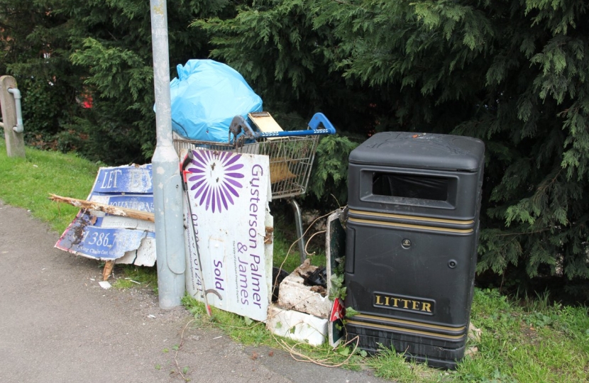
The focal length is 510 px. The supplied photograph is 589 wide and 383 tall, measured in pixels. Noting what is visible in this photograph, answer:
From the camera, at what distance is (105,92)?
24.0ft

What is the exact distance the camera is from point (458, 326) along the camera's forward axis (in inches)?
131

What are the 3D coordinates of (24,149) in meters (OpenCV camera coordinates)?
(-4.54, -0.71, 8.65)

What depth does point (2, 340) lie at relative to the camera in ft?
12.3

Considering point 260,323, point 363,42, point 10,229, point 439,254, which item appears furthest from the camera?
point 10,229

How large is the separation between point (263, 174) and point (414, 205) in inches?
44.5

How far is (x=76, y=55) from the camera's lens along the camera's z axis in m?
7.15

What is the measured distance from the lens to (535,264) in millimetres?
4359

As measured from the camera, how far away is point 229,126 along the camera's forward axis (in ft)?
13.7

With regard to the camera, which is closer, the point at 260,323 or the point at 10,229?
the point at 260,323

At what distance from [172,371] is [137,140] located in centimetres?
550

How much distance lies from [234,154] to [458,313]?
6.35 ft

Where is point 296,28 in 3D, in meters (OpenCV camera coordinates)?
(0.02, -1.74, 5.51)

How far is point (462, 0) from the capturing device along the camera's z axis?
3988mm

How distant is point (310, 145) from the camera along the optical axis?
4.45 meters

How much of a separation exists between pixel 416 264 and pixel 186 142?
227 cm

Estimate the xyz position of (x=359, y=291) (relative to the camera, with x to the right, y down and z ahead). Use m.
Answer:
(0.44, 0.67, 3.47)

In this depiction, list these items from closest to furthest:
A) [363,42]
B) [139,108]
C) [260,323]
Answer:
[260,323] → [363,42] → [139,108]

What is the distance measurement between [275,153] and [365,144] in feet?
3.40

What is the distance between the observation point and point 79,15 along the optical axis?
8359 mm

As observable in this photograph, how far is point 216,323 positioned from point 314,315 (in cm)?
81

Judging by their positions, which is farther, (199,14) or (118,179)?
(199,14)

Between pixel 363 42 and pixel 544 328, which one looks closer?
pixel 544 328
